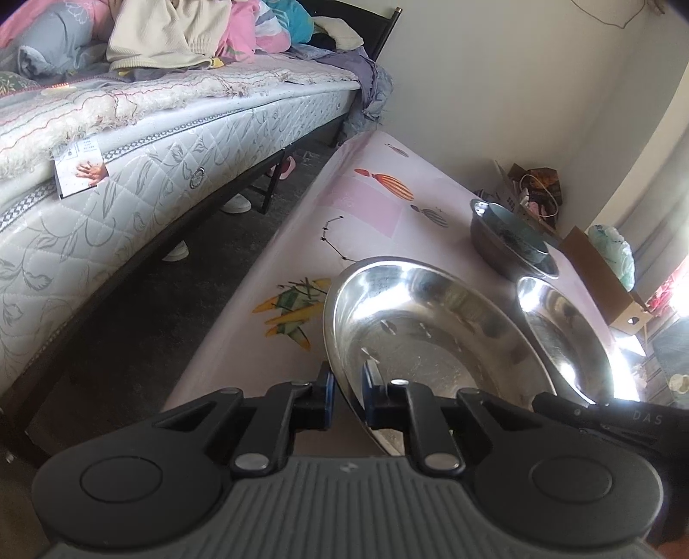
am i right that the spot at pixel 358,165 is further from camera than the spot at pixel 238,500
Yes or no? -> yes
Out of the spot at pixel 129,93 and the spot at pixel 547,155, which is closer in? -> spot at pixel 129,93
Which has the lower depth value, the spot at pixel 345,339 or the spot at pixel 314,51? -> spot at pixel 345,339
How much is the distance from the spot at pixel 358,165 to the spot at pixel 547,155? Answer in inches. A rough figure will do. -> 71
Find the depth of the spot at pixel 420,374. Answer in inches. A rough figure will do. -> 8
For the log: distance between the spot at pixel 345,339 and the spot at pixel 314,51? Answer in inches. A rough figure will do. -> 60
